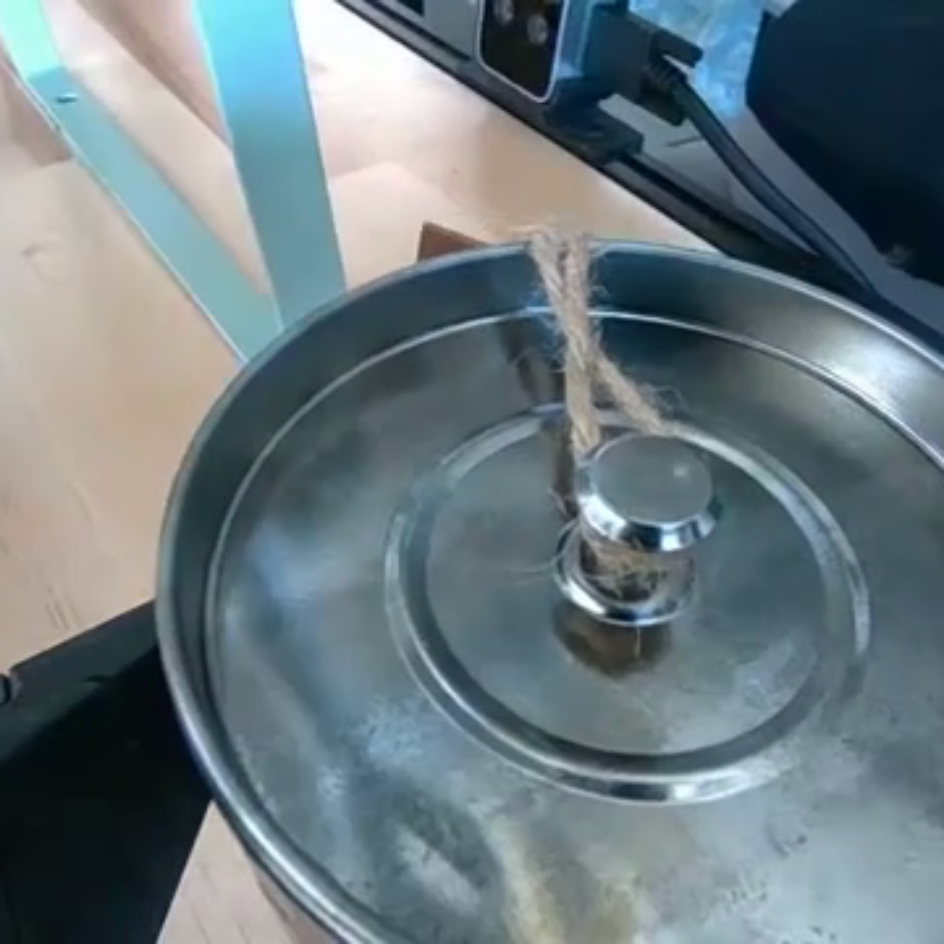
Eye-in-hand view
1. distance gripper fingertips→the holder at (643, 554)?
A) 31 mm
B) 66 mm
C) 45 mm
A
